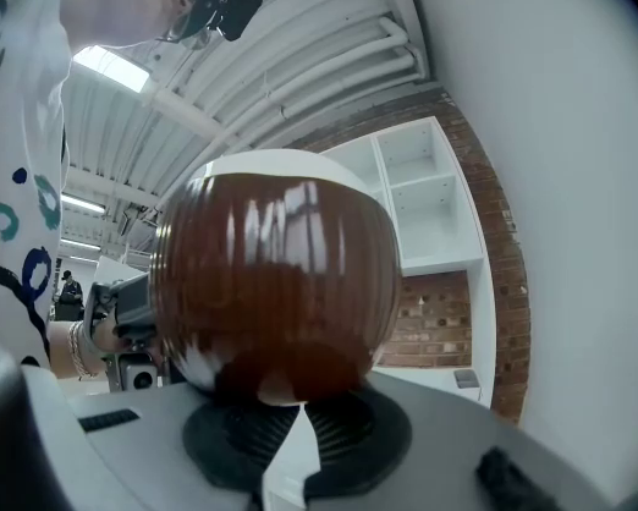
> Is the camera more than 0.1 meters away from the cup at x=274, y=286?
no
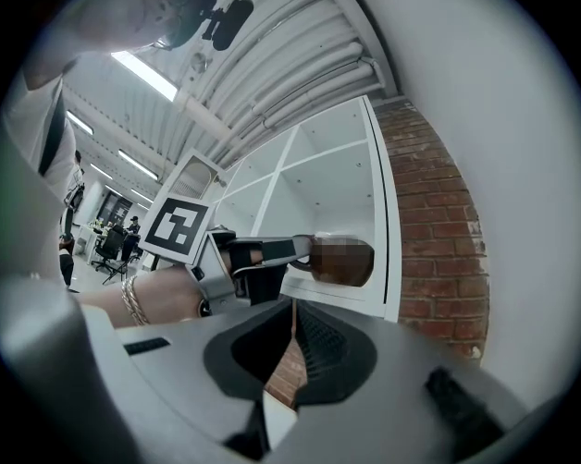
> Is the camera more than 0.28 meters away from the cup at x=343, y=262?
no
